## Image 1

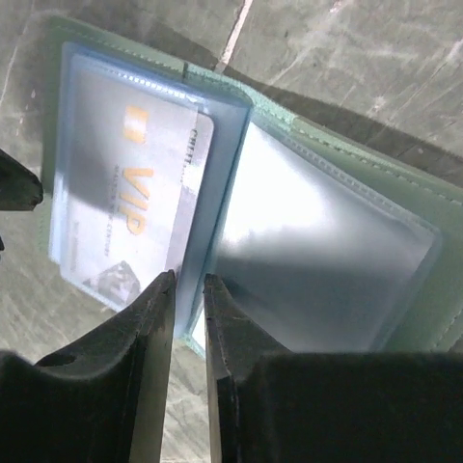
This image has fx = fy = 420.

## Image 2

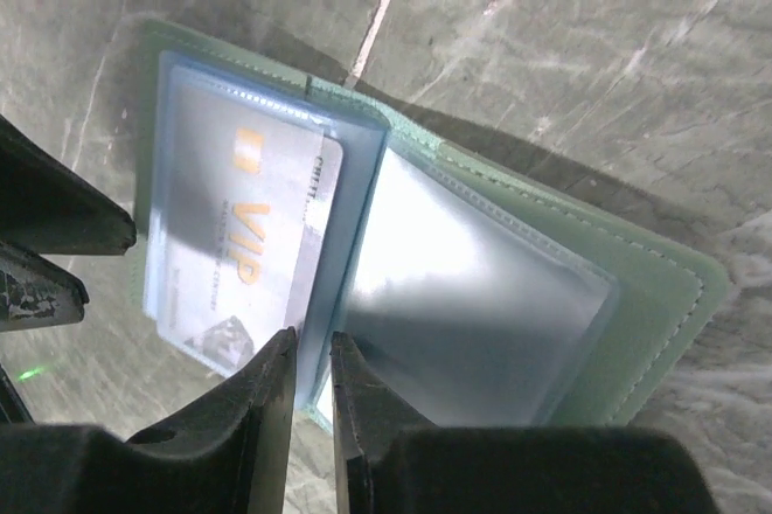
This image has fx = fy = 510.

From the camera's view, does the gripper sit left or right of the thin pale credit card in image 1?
right
